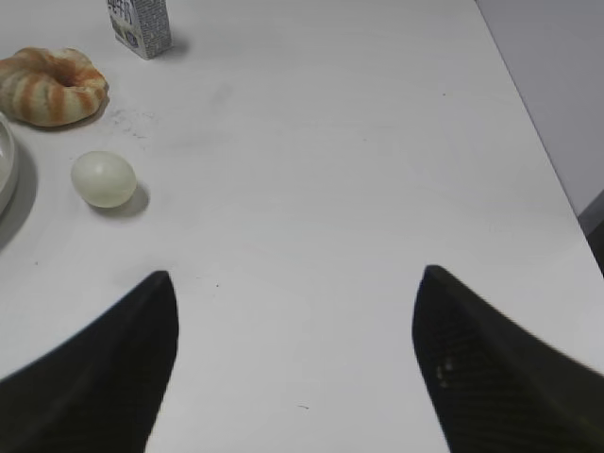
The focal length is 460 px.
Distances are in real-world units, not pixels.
Judging from the image, how far is the point at column 531, row 394 from the point at column 503, row 86?
=> Looks like 52.4 cm.
Pick the farther one: the point at column 531, row 394 or the point at column 253, row 75.
=> My answer is the point at column 253, row 75.
Depth-wise, which is further back, the point at column 359, row 51 or the point at column 317, row 363?
=> Probably the point at column 359, row 51.
If you stretched a string from the point at column 106, row 25 straight to the point at column 129, row 118, how long would it be?
=> It comes to 18.5 cm.
For the log: distance between the point at column 317, row 363 and the point at column 359, row 51?
=> Close to 39.0 cm.
